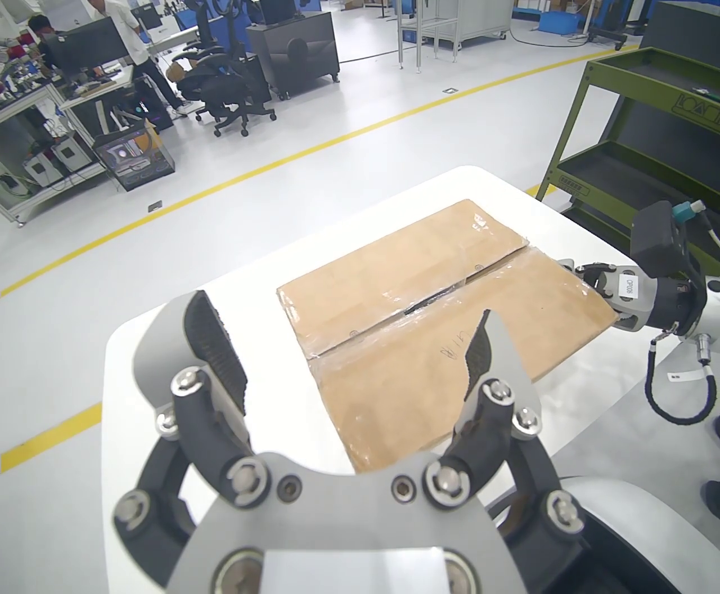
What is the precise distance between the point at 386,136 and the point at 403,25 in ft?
6.649

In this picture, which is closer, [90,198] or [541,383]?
[541,383]

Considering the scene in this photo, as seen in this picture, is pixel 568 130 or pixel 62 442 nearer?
pixel 568 130

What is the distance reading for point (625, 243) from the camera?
104.4 cm

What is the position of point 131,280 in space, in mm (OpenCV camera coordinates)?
(-1358, -122, 1619)

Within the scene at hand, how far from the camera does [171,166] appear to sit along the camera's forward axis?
2.399 metres

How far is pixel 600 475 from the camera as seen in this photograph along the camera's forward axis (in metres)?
0.762

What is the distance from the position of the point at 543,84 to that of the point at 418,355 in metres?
3.657

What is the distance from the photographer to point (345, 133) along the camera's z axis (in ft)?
7.677

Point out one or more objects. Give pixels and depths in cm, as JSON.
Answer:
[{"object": "box", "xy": [439, 316], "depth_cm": 28.9}]

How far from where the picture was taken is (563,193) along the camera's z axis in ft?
4.846

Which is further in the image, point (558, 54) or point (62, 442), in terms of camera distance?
point (558, 54)

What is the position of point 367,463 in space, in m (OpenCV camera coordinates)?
(0.014, 0.136, 0.221)

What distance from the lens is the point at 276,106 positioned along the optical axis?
2.989 meters

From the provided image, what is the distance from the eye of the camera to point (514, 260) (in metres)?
0.322

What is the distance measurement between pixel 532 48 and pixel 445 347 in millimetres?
5011

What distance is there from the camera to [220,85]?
2452mm

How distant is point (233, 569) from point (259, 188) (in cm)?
226.1
